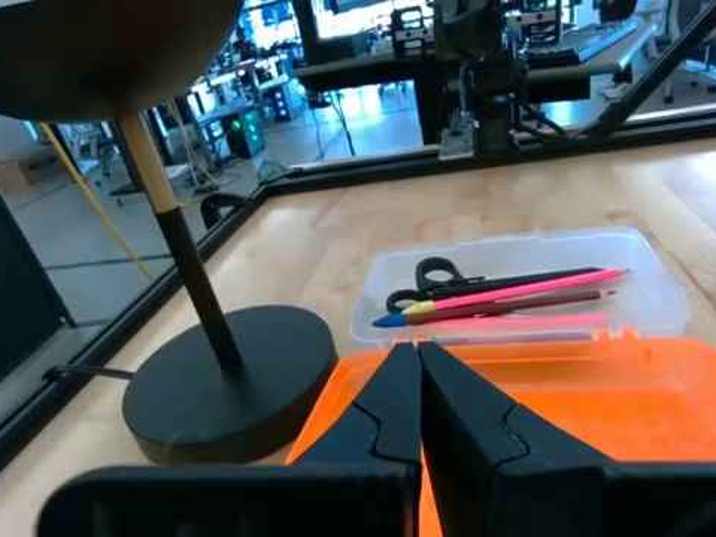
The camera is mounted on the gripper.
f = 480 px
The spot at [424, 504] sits 23.1 cm from the camera.
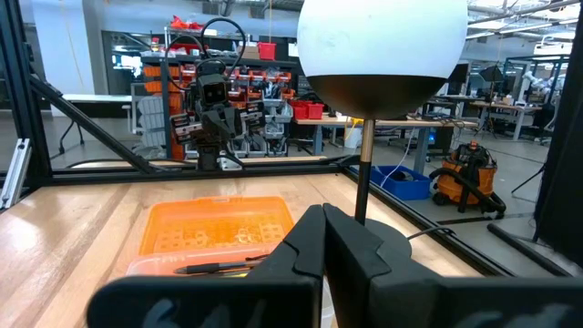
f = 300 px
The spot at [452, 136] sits 361.6 cm from the camera.
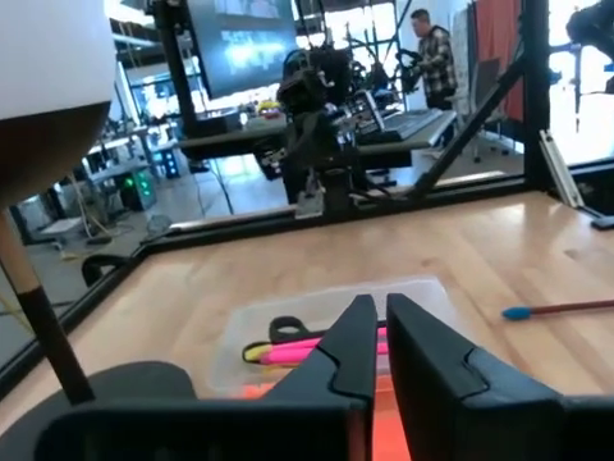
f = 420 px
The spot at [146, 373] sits 38.8 cm from the camera.
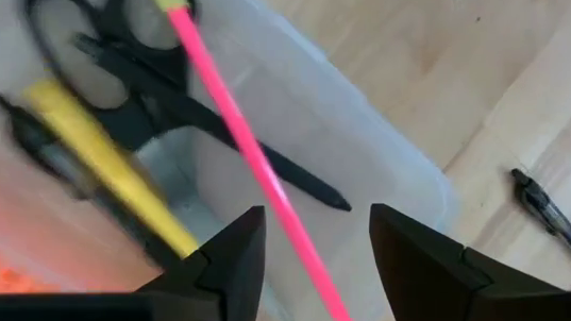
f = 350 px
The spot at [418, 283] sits 7.6 cm from the camera.
